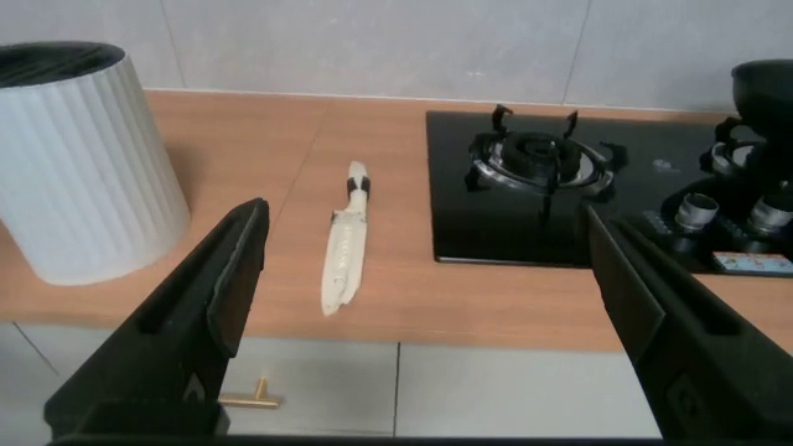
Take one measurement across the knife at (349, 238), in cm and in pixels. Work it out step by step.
Actual span ~ 4.0 cm
Endpoints: (329, 236), (365, 241)
Apparent span = sqrt((365 - 329)**2 + (241 - 236)**2) = 36 px
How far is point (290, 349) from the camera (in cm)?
45.2
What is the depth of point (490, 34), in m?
0.810
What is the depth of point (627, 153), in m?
0.655
